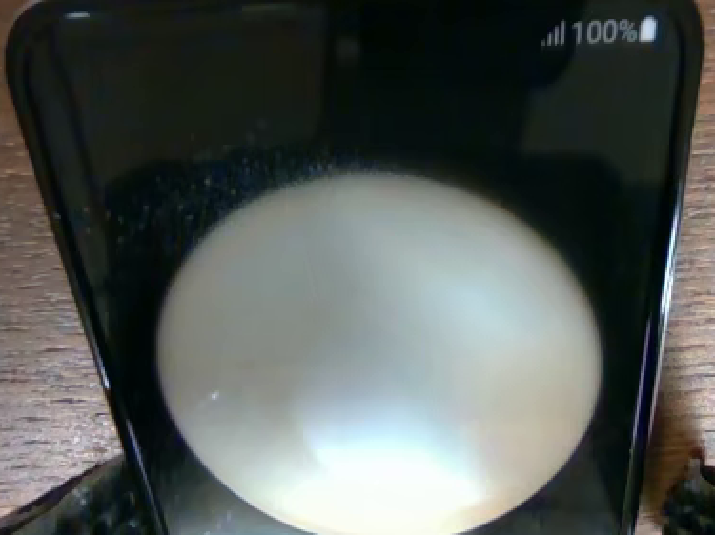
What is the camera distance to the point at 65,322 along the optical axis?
0.090 m

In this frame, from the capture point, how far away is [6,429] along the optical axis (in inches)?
3.89

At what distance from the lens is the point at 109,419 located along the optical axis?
97 millimetres

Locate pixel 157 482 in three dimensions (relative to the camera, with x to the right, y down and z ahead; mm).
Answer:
(-30, 33, 98)

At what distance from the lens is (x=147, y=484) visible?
0.098 m

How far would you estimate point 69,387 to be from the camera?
95 mm

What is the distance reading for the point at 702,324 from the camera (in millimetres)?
80

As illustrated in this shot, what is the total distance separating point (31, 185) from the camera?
0.270ft

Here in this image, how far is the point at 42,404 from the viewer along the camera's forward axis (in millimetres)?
96

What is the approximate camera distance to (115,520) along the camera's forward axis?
0.087 m

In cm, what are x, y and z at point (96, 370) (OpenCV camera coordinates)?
(-3.7, 1.5, 9.2)
